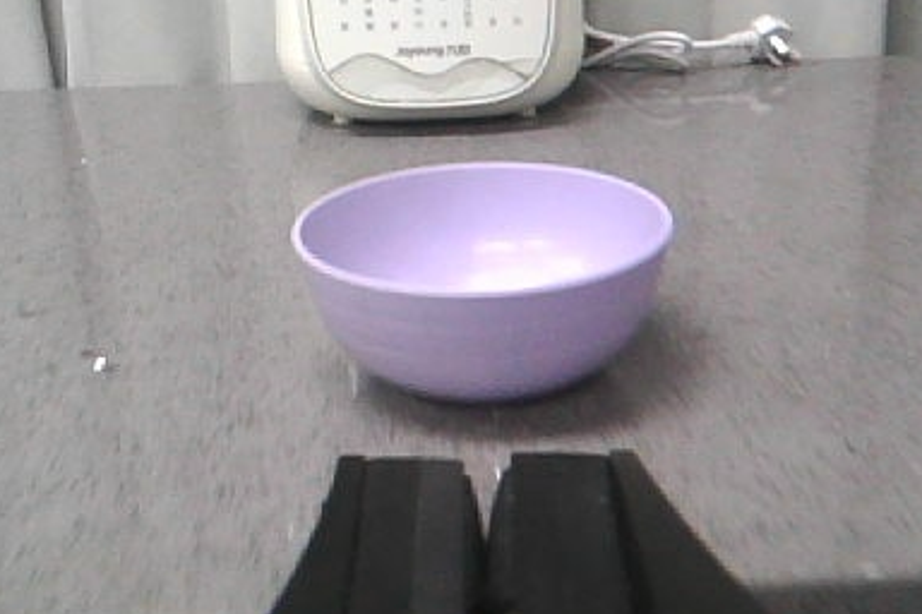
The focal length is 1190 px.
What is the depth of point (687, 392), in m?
0.42
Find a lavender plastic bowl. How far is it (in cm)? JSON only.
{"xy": [524, 241], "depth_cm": 47.4}
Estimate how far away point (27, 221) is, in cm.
61.8
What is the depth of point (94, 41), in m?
0.90
